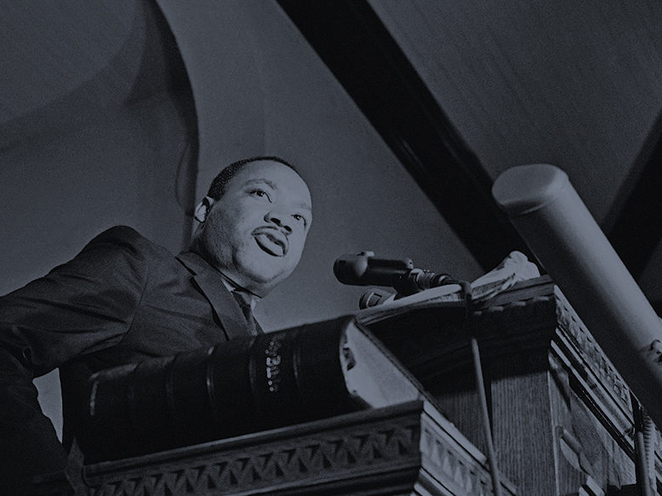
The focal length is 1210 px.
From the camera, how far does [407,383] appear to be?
1042 millimetres

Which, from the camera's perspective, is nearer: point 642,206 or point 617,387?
point 617,387

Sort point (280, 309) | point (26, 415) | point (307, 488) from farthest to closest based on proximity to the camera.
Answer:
point (280, 309) > point (26, 415) > point (307, 488)

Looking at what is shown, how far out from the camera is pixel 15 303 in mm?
1313

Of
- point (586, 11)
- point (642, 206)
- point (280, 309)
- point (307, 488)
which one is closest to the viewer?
point (307, 488)

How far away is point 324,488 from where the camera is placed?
3.01 ft

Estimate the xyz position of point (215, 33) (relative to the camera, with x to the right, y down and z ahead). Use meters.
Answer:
(-0.51, -0.95, 5.37)

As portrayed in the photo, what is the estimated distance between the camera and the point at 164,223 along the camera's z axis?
543cm

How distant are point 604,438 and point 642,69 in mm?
5771

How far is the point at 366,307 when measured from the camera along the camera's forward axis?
141 centimetres

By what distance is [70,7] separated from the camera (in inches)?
225

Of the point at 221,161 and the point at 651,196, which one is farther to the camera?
the point at 651,196

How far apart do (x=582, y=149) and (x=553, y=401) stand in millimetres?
5896

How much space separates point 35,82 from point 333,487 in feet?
18.2

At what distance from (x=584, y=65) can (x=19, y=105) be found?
2.96m

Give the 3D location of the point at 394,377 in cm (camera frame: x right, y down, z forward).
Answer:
(5, 11, 102)

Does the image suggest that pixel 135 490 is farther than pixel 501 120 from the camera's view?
No

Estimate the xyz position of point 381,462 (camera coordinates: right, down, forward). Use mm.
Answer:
(37, 158, 898)

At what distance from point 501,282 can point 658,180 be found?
6830 mm

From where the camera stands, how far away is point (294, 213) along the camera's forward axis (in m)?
1.63

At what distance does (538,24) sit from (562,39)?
0.21 m

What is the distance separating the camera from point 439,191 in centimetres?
642

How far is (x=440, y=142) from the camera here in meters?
6.13
